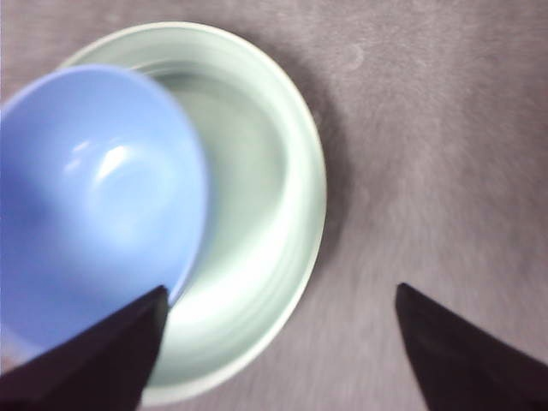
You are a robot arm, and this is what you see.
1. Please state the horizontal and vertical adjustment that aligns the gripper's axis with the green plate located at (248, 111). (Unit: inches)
It's 0.7 in to the left and 1.6 in up.
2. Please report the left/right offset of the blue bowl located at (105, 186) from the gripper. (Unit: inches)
From here, 4.3 in to the left.
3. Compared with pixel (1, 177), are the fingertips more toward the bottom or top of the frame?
The fingertips are nearer the bottom of the frame than pixel (1, 177).
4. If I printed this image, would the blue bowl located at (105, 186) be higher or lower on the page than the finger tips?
The blue bowl located at (105, 186) is higher in the image.
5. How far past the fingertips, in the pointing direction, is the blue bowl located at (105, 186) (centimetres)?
Roughly 12.6 cm.
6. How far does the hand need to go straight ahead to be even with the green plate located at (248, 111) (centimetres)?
Roughly 12.1 cm.
